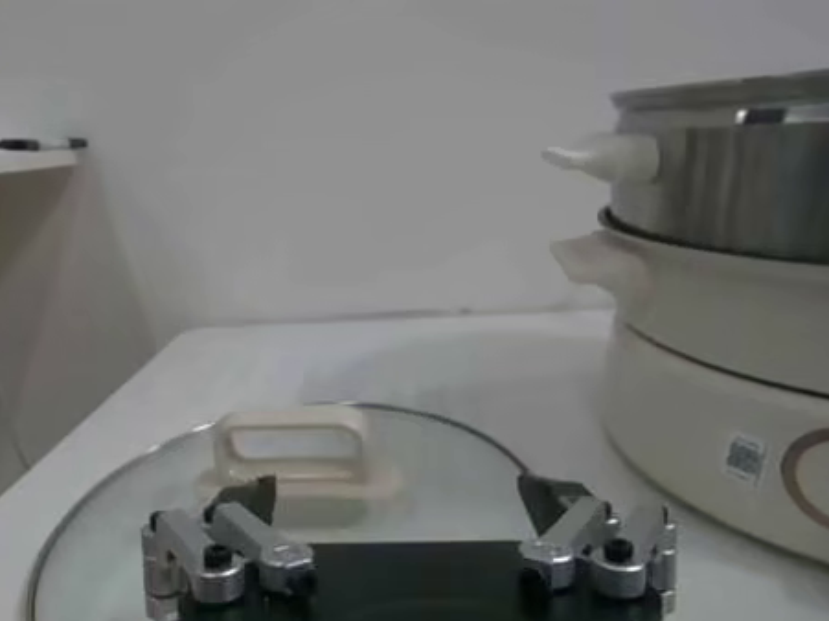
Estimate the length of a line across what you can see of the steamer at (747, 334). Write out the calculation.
True size: about 21.3 cm
Edge pixels: (747, 78), (747, 533)
Size in the image = 533 - 78 = 455 px
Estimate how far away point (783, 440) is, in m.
0.274
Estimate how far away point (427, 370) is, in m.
0.547
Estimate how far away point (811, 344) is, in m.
0.258
